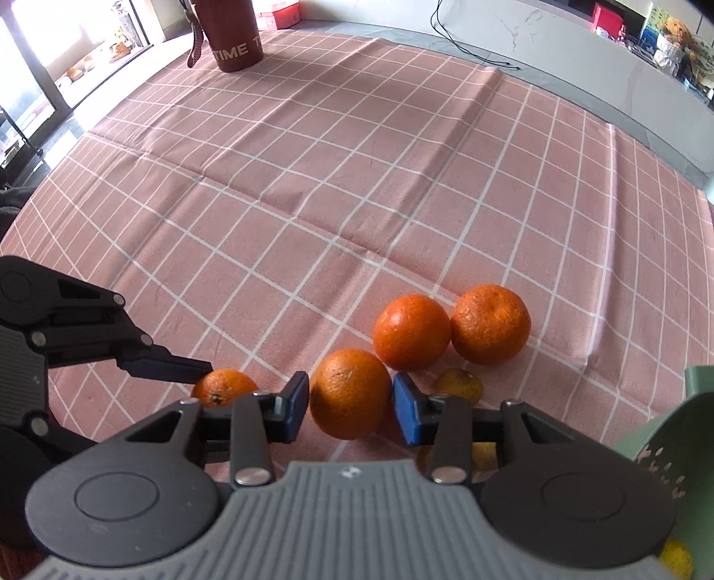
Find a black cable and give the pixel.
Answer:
(472, 54)

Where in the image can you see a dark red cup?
[234,35]

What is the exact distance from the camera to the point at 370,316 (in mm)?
205

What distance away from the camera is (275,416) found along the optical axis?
98mm

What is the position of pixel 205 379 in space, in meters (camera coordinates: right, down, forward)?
(-0.080, 0.043, 0.168)

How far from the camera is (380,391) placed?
143mm

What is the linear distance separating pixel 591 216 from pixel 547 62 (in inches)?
53.35

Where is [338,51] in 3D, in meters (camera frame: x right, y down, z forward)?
(-0.019, -0.338, 0.361)

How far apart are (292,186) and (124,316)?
161 mm

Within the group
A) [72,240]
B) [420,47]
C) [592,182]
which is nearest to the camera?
[592,182]

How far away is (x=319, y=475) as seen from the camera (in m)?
0.054

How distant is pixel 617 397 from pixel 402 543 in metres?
0.218

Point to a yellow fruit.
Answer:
(675, 565)

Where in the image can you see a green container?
(670,428)

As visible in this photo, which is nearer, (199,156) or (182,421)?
(182,421)

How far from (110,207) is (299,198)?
0.214m

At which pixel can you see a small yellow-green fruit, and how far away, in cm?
[459, 384], 16.5 cm

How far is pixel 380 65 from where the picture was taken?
1.098 feet

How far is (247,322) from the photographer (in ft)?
0.687

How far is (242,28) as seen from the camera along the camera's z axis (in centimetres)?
30.8

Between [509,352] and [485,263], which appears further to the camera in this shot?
[485,263]

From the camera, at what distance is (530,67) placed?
1031 millimetres
